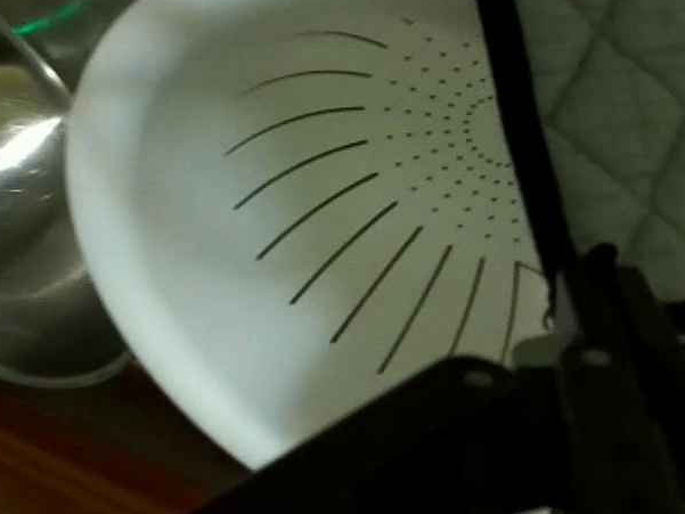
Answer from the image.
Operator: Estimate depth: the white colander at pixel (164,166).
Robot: 35.3 cm
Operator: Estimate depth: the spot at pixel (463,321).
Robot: 42.0 cm
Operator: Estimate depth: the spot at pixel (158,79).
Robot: 31.8 cm
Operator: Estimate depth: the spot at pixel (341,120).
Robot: 40.4 cm
